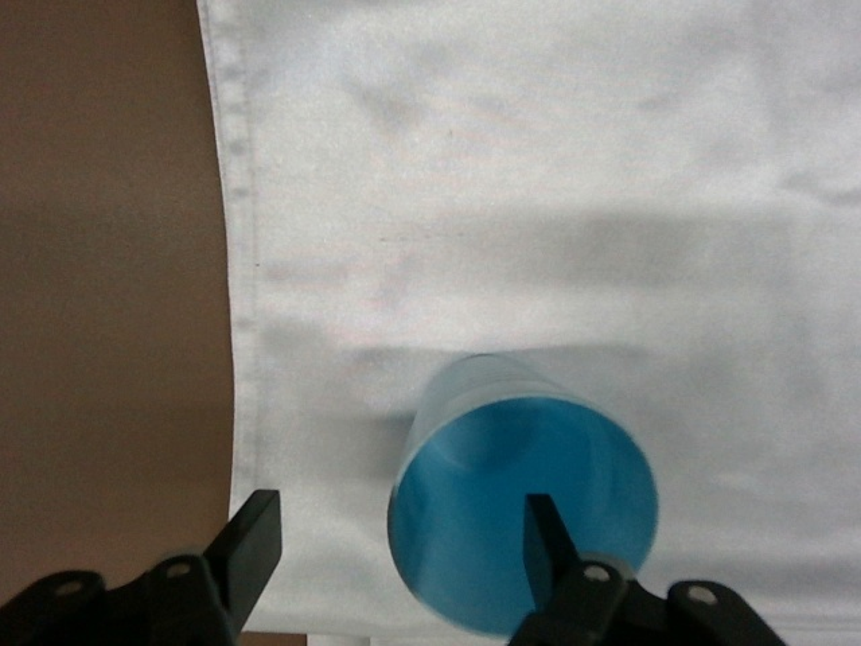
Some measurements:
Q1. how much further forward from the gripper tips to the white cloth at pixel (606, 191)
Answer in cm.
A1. ~5.7 centimeters

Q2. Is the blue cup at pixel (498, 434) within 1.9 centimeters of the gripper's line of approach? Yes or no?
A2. no

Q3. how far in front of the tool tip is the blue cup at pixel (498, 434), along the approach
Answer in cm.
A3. ~6.2 centimeters

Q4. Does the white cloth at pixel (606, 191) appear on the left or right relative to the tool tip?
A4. right

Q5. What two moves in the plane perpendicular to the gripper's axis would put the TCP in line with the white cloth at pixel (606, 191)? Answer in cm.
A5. right by 8.0 centimeters and up by 11.3 centimeters

